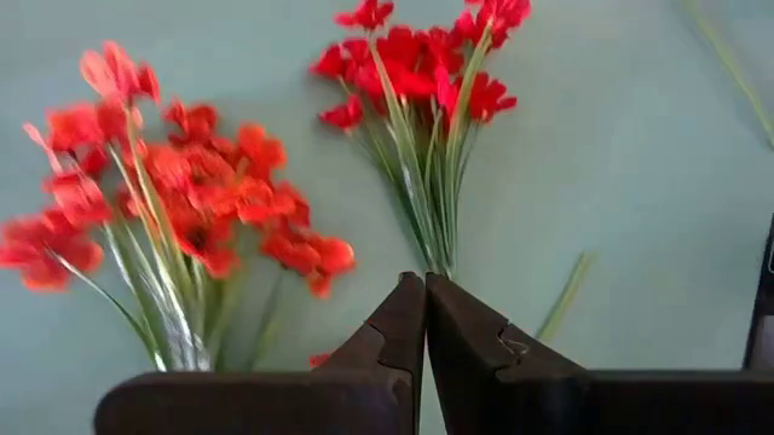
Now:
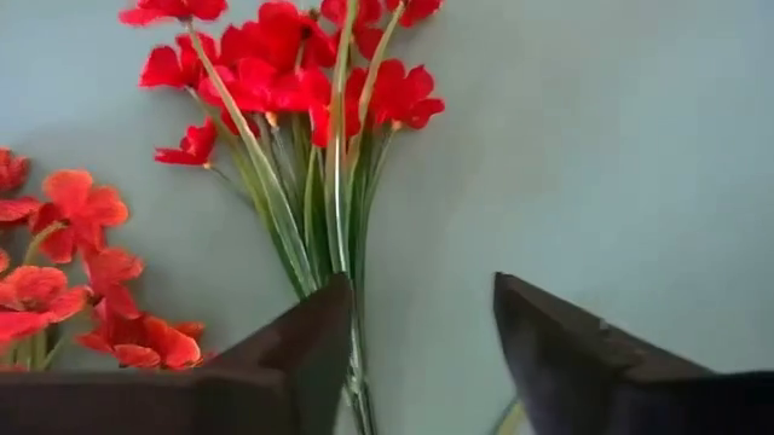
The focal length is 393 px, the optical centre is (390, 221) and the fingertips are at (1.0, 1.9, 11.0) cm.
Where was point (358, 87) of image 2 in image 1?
[458, 87]
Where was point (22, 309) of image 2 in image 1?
[257, 204]
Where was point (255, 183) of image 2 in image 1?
[385, 144]
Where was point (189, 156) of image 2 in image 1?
[347, 120]
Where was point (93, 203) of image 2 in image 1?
[266, 149]
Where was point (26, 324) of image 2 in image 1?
[264, 212]
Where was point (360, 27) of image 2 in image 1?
[450, 51]
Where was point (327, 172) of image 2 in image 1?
[448, 140]
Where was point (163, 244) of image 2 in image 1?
[313, 185]
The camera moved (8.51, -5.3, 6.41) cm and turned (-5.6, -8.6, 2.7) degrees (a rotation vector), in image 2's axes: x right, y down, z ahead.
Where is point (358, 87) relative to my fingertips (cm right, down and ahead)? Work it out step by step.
In image 1: (458, 87)
Lens distortion: small
Corrected for the turn = (458, 87) rotated by (5.6, 8.6, -2.7) degrees = (517, 31)
Shift in x = 517 - 358 = 159 px
Pixels from centre = 517 - 390 = 127 px
Depth = (focal length * move right - pixels from centre * move ahead) / shift = (393 * 8.51 - 127 * 6.41) / 159 = (3344.43 - 814.07) / 159 = 2530.36 / 159 = 15.9 cm
Right of the camera = (x - centre x) * depth / focal length = (358 - 390) * 15.9 / 393 = -1.3 cm
Down from the camera = (y - centre y) * depth / focal length = (87 - 221) * 15.9 / 393 = -5.4 cm
Offset = (right, down, depth) - fingertips = (-1.3, -5.4, 15.9) - (1.0, 1.9, 11.0) = (-2.3, -7.3, 4.9) cm
Would the fingertips close on that exact spot? no
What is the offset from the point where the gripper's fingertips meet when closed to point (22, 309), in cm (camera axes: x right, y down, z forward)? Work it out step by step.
In image 1: (257, 204)
Lens distortion: small
Corrected for the turn = (257, 204) rotated by (5.6, 8.6, -2.7) degrees = (318, 171)
Shift in x = 318 - 22 = 296 px
Pixels from centre = 318 - 390 = -72 px
Depth = (focal length * move right - pixels from centre * move ahead) / shift = (393 * 8.51 - (-72) * 6.41) / 296 = (3344.43 - (-461.52)) / 296 = 3805.95 / 296 = 12.9 cm
Right of the camera = (x - centre x) * depth / focal length = (22 - 390) * 12.9 / 393 = -12.1 cm
Down from the camera = (y - centre y) * depth / focal length = (309 - 221) * 12.9 / 393 = 2.9 cm
Offset = (right, down, depth) - fingertips = (-12.1, 2.9, 12.9) - (1.0, 1.9, 11.0) = (-13.1, 1.0, 1.9) cm
Would the fingertips close on that exact spot? no
